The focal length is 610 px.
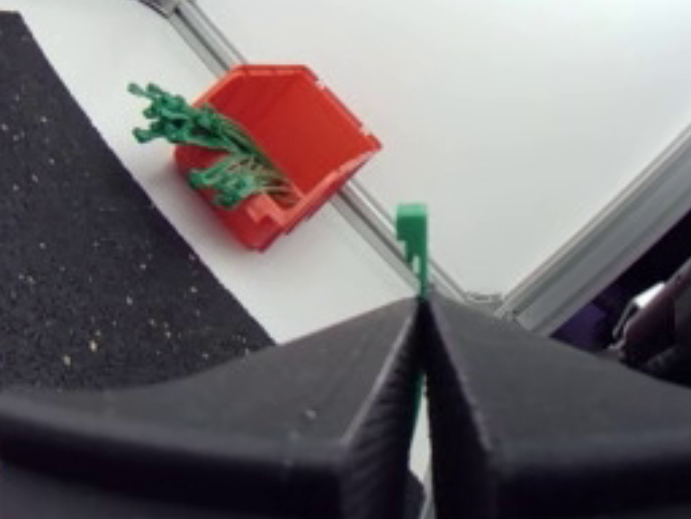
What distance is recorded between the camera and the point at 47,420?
4.4cm

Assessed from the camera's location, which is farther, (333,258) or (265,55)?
(265,55)

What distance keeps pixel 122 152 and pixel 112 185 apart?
0.072 metres

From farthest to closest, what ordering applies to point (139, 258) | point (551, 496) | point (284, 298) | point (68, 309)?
point (284, 298) > point (139, 258) > point (68, 309) > point (551, 496)

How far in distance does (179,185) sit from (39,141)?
0.556 ft

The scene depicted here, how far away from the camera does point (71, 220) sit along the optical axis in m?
0.423

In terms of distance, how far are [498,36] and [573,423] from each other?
79.7cm

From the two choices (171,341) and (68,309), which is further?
(171,341)

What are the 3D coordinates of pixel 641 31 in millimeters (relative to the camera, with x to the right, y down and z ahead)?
(390, -293, 700)

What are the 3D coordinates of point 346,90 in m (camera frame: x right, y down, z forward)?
(0.000, -0.236, 0.838)

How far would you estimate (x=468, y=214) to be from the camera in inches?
32.97

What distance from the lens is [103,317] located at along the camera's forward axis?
38.9cm

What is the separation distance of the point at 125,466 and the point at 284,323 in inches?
20.65

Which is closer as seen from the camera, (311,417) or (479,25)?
(311,417)

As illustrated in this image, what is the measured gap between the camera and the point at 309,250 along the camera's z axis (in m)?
0.705

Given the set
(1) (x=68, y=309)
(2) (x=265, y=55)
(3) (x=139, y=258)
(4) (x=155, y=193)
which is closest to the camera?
(1) (x=68, y=309)

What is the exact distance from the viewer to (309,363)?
0.230 feet

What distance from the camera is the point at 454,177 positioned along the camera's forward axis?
828mm

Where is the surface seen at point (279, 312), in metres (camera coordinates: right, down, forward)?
(-0.062, 0.050, 0.572)

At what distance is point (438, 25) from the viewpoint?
776 millimetres

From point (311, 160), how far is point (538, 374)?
2.264ft

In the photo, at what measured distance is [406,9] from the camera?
0.782m
